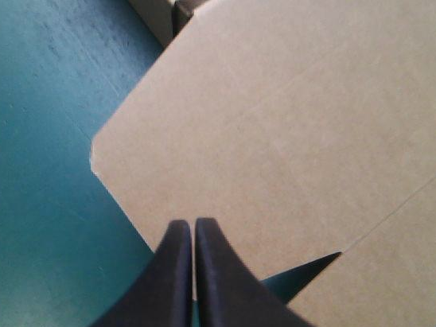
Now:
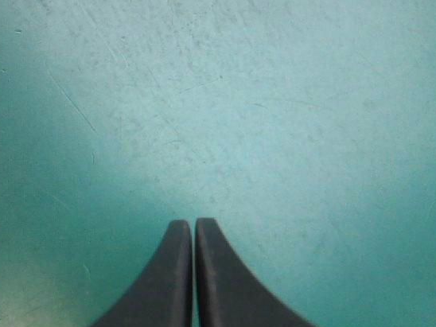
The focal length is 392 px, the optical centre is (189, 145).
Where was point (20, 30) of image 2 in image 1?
[36, 74]
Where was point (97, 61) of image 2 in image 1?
[102, 97]
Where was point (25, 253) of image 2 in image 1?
[50, 259]
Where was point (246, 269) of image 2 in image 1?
on the gripper
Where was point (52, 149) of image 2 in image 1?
[68, 172]
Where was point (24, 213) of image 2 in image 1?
[48, 226]
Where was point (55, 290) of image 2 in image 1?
[76, 288]
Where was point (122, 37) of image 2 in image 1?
[122, 76]
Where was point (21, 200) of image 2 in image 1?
[45, 216]
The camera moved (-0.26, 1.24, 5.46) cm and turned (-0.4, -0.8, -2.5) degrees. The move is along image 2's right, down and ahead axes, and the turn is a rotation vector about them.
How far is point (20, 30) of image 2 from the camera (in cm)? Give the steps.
Match in image 1: (36, 74)
Lens distortion: small
Corrected for the turn = (36, 74) rotated by (0.4, 0.8, 2.5) degrees = (45, 65)
Parallax in y = 65 - 30 = 35 px
Pixels from centre = 65 - 145 = -80 px
Depth = (focal length * move down - pixels from centre * move ahead) / parallax = (392 * 1.24 - (-80) * 5.46) / 35 = (486.08 - (-436.8)) / 35 = 922.88 / 35 = 26.4 cm
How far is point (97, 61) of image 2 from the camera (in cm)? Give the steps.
Match in image 1: (102, 97)
Lens distortion: small
Corrected for the turn = (102, 97) rotated by (0.4, 0.8, 2.5) degrees = (110, 91)
Parallax in y = 91 - 61 = 30 px
Pixels from centre = 91 - 145 = -54 px
Depth = (focal length * move down - pixels from centre * move ahead) / parallax = (392 * 1.24 - (-54) * 5.46) / 30 = (486.08 - (-294.84)) / 30 = 780.92 / 30 = 26.0 cm
